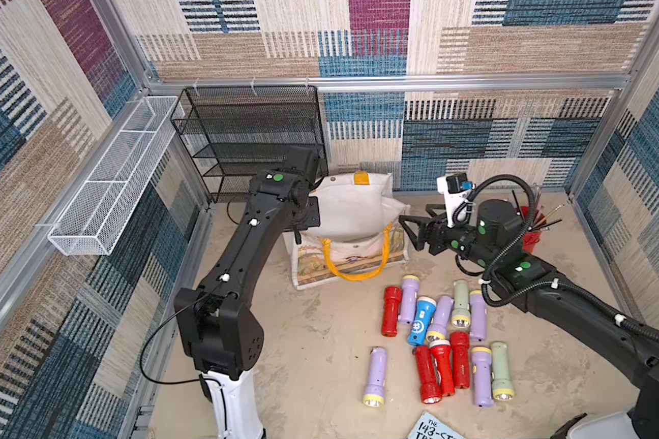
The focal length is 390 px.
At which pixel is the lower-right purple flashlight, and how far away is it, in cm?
(482, 362), 85.8 cm
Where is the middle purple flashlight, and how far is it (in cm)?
(437, 330), 90.7 cm
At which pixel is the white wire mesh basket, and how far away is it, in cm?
(139, 145), 87.0 cm
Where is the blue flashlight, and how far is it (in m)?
(424, 315), 0.932 m
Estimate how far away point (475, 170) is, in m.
1.222
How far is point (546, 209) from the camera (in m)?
1.011
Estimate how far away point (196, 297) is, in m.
0.497
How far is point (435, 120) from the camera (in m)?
1.075
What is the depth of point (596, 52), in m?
0.923
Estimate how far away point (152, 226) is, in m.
0.983
